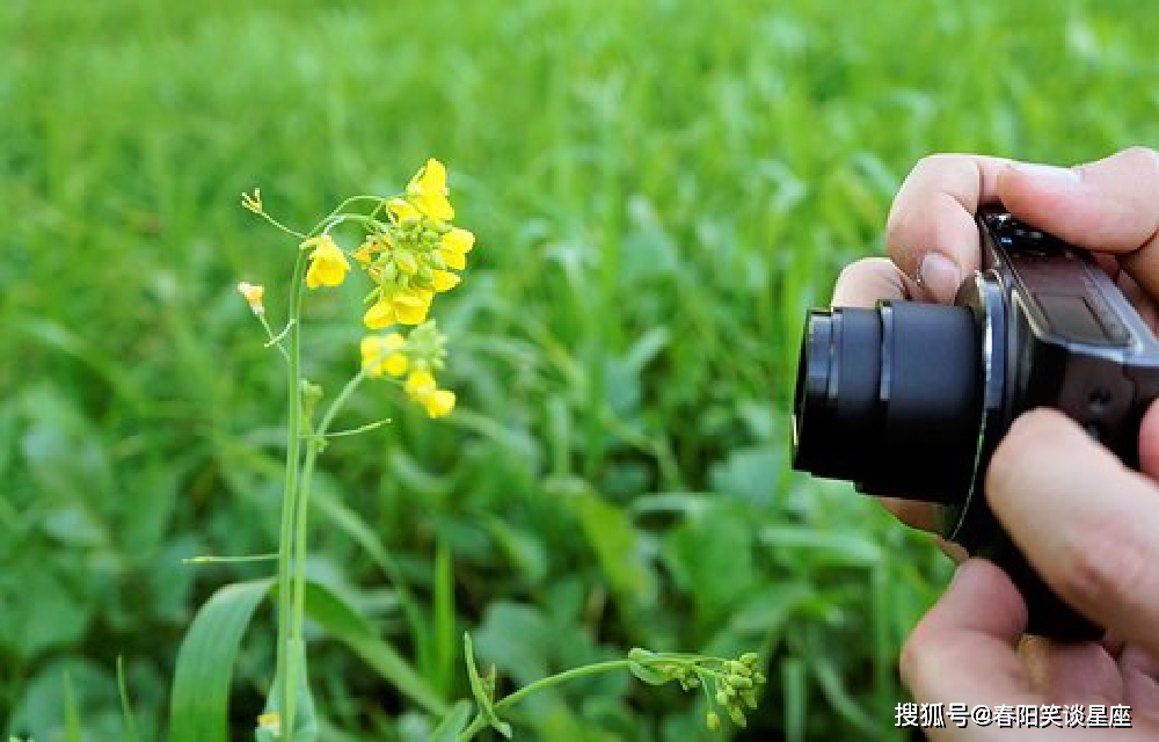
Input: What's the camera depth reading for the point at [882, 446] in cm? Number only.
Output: 45.9
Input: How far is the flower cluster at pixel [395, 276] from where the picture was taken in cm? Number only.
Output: 45.1
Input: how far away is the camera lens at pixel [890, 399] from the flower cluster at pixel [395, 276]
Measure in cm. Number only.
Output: 11.3
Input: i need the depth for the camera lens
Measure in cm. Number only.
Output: 45.7
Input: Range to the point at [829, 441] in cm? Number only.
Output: 46.4
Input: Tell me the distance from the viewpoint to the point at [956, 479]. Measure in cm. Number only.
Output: 46.0
